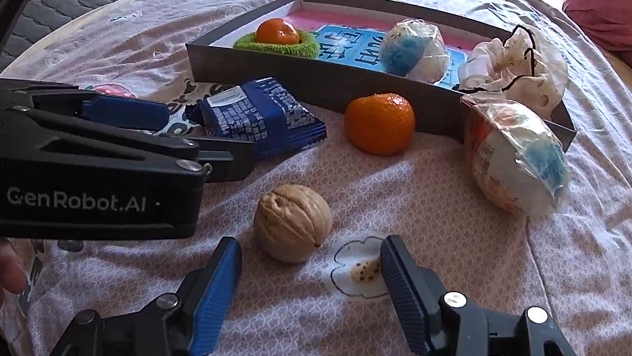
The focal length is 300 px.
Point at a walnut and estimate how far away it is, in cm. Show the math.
Position in the image: (292, 221)
Edge pixels: (280, 261), (304, 185)
Span in pixels = √((304 − 280)² + (261 − 185)²) = 80 px
Real span ≈ 3.2 cm
Depth = focal length × real span ÷ span in pixels = 300 × 3.2 ÷ 80 = 12.0 cm
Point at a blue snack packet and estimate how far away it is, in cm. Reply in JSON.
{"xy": [258, 117], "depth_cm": 14.6}
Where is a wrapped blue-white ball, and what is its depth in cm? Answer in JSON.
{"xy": [415, 50], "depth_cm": 17.1}
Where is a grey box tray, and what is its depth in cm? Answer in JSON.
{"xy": [316, 79], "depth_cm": 18.9}
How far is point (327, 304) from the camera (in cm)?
10.9
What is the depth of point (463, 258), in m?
0.117
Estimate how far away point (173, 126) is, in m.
0.181
